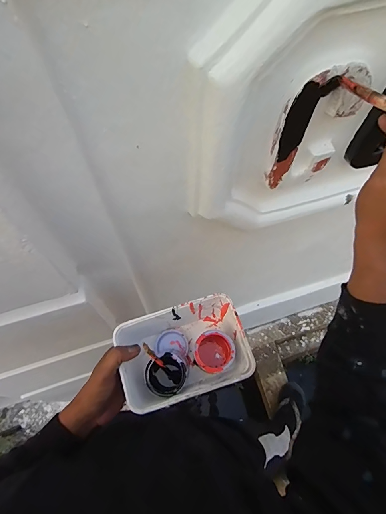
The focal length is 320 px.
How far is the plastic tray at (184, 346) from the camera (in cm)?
46.1
